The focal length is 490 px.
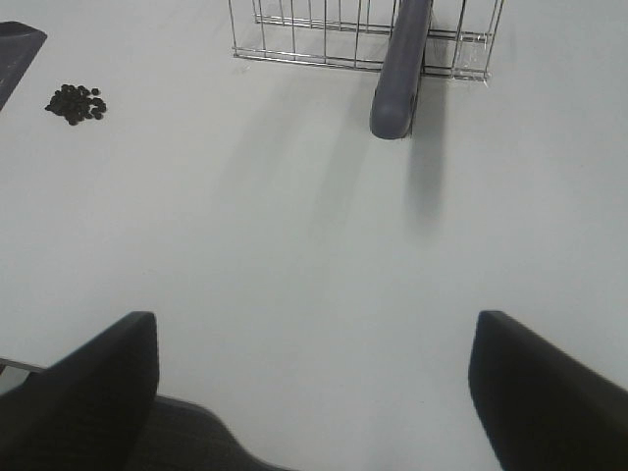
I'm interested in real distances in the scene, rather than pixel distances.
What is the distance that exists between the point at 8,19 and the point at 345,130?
49.1cm

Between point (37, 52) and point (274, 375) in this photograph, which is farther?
point (37, 52)

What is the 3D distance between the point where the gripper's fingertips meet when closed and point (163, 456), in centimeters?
24.7

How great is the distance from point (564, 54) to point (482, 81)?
0.11 metres

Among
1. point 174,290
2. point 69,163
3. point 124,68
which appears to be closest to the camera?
point 174,290

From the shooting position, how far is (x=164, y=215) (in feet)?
1.44

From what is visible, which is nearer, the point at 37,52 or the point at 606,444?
the point at 606,444

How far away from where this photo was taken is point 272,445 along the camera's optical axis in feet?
1.04

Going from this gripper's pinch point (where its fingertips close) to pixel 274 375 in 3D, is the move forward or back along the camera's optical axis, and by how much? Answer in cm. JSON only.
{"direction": "forward", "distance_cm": 22.6}

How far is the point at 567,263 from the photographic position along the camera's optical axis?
0.40 m

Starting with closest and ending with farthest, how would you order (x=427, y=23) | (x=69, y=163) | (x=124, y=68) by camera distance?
1. (x=427, y=23)
2. (x=69, y=163)
3. (x=124, y=68)

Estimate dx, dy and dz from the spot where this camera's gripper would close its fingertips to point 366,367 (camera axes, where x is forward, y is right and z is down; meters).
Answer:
(0.228, 0.037, 0.074)

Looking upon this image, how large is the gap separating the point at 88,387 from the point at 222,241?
337 mm

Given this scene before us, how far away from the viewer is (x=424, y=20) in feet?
1.36

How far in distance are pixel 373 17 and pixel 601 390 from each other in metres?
0.63

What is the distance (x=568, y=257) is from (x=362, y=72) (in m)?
0.30

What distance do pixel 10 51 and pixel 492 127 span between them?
0.57 metres

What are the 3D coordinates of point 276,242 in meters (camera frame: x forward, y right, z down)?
(0.418, -0.032, 0.021)

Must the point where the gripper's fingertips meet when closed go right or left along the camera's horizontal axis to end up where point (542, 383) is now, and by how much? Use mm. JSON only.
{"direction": "right", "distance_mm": 41}

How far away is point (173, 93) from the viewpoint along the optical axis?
21.62 inches

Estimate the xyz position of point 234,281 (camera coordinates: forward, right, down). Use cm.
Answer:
(39.5, -6.4, 5.0)

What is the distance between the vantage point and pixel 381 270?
1.304 ft

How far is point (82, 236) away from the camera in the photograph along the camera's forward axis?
1.400 feet

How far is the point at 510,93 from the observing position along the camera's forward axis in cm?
53.5

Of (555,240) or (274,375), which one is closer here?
(274,375)

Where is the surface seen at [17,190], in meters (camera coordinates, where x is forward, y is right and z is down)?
(0.462, -0.277, -0.026)

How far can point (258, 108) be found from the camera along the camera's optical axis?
531 millimetres
